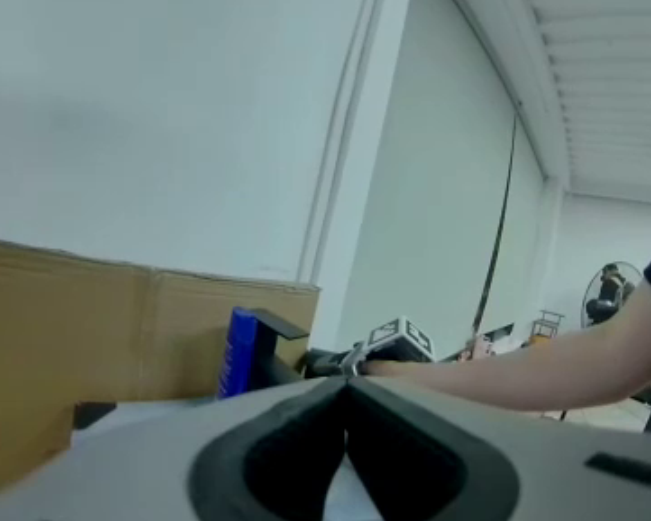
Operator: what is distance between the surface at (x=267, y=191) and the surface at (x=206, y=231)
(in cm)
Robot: Roughly 12.8 cm in a straight line.
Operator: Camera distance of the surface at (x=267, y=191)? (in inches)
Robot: Roughly 18.6 in from the viewpoint.
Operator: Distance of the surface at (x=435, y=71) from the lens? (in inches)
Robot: The surface at (x=435, y=71) sits about 40.0 in away.
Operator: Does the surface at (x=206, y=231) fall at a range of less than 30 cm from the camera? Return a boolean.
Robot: false
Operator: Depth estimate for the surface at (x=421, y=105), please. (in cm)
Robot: Maybe 99.1 cm.
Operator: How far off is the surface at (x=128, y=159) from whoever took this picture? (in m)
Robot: I'd estimate 0.326 m.
